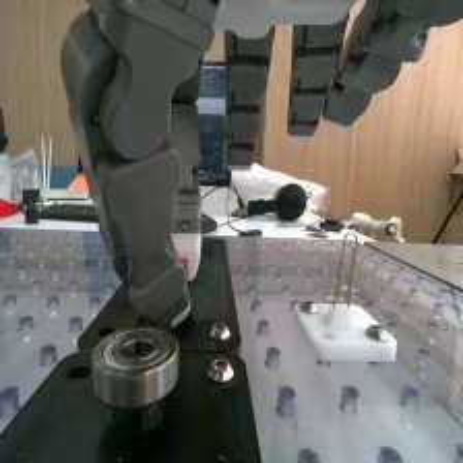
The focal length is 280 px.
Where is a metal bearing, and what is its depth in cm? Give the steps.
Pixel: (137, 368)
Edges: (94, 368), (176, 368)
Span in pixels = 176 - 94 = 82 px
Physical span ≈ 2.1 cm
Depth = focal length × physical span / span in pixels = 280 × 2.1 / 82 = 7.2 cm
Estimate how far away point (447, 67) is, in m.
2.580
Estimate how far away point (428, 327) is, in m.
0.160
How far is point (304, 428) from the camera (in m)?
0.092
